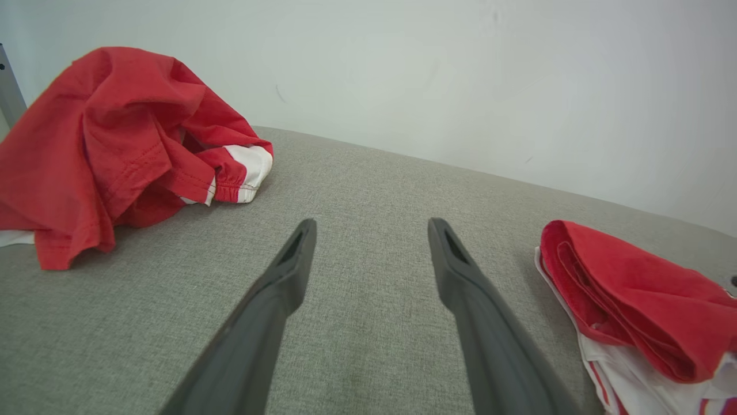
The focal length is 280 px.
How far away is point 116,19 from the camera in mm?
545

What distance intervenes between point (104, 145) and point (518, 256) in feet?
1.080

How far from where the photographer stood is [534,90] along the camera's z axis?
541 mm

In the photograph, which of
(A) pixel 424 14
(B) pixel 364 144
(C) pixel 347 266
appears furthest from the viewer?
(B) pixel 364 144

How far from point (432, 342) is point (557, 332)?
96 millimetres

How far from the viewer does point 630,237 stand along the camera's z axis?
33.0 cm

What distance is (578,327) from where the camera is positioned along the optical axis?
194 millimetres

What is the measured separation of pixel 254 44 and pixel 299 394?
0.599 m

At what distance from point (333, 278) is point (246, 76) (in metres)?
0.529

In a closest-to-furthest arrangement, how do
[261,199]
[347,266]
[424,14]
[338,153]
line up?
[347,266] < [261,199] < [338,153] < [424,14]

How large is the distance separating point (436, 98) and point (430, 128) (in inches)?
2.35

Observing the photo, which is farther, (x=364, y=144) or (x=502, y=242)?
(x=364, y=144)

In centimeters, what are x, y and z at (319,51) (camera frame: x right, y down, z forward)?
(-8.9, -28.6, 54.3)

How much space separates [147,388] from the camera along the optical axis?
5.51 inches

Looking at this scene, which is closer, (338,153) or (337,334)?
(337,334)

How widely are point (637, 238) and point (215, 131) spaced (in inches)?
19.67

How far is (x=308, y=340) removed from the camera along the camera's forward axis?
17.0 cm

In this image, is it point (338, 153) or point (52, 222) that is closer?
point (52, 222)

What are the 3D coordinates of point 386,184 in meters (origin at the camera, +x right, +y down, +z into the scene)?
(0.025, -0.018, 0.333)

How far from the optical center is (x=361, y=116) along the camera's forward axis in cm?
59.3

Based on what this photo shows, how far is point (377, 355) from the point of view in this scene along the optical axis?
6.64 inches

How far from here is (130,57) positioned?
17.4cm

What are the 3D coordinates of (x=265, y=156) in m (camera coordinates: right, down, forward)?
(-0.095, -0.041, 0.268)
